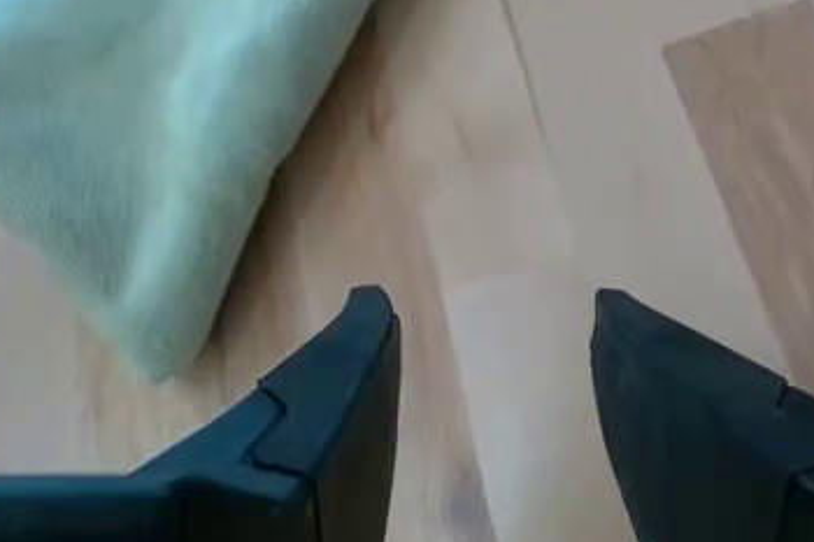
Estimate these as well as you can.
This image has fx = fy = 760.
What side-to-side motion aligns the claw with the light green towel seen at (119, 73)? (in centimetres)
11.2 centimetres left, more or less.
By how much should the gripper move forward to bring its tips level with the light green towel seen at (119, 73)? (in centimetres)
15.4 centimetres.
